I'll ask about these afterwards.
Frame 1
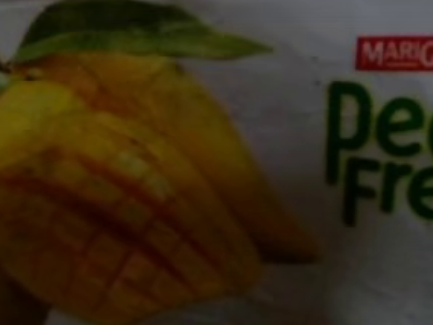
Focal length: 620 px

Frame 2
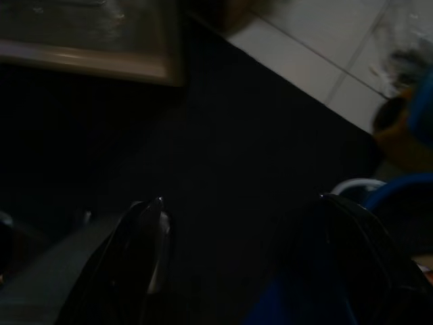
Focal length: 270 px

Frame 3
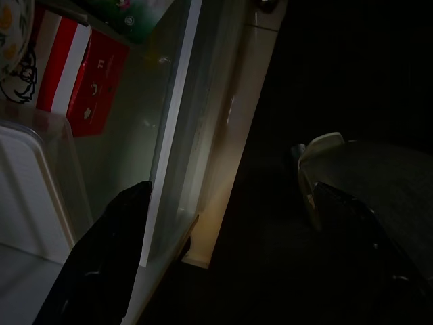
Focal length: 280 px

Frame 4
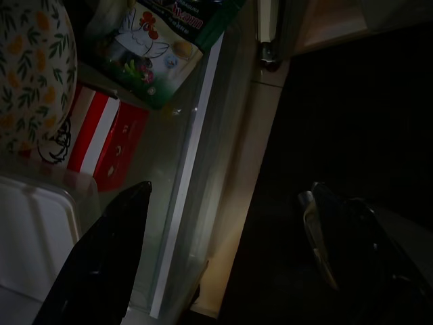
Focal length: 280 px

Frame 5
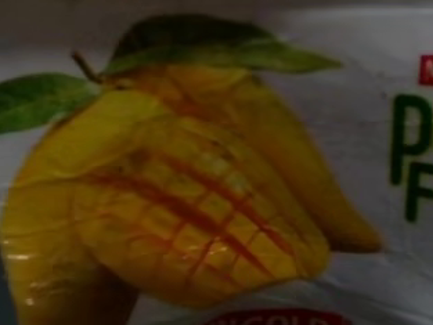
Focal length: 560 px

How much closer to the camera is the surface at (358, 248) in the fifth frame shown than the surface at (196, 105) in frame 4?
261 mm.
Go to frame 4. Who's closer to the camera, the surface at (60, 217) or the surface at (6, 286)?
The surface at (60, 217).
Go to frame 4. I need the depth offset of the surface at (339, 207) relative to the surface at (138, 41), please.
Approx. -204 mm.
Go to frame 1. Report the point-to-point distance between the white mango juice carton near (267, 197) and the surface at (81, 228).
Approx. 19 mm.
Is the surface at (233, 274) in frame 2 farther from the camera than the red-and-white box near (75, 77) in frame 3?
Yes.
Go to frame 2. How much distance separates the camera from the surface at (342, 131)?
Approx. 693 mm.
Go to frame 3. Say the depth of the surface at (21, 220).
Approx. 265 mm.
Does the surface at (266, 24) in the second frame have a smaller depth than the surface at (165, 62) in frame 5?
No.
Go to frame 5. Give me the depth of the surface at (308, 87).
Approx. 61 mm.
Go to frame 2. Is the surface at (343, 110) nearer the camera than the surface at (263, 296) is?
No.
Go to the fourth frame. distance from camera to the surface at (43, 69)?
Approx. 254 mm.
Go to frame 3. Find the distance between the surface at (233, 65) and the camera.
Approx. 545 mm.
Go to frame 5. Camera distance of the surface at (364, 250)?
Approx. 66 mm.
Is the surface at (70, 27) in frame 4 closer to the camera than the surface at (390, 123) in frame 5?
No.
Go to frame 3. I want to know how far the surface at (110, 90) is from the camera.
Approx. 286 mm.
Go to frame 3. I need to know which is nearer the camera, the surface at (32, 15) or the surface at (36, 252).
The surface at (32, 15).
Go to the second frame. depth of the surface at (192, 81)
Approx. 665 mm.
